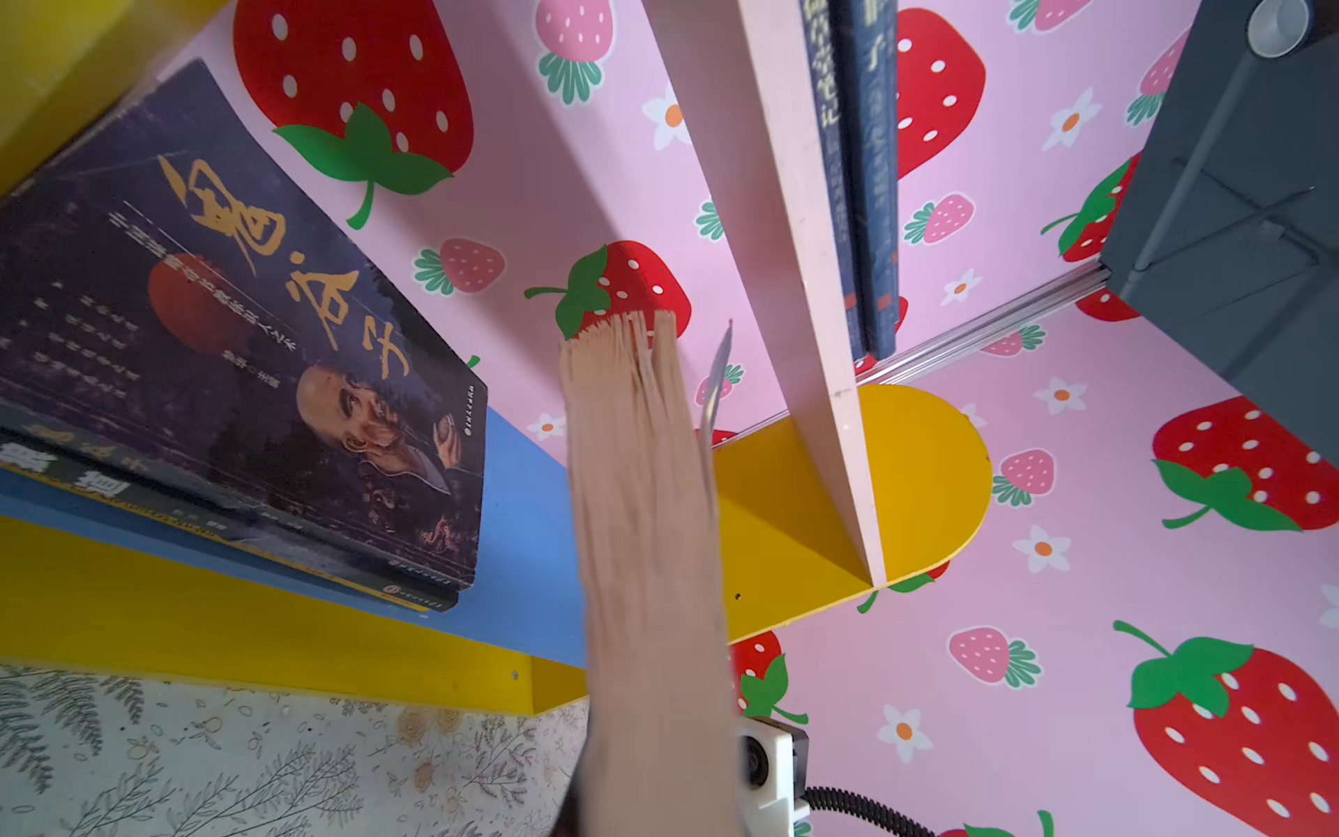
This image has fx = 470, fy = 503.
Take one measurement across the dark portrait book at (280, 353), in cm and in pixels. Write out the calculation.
True span ≈ 15.2 cm
Edges: (141, 476), (377, 269)
Span in the image = √((377 - 141)² + (476 - 269)²) = 314 px
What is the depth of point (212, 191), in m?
0.196
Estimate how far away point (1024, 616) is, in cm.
62.0
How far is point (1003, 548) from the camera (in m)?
0.662
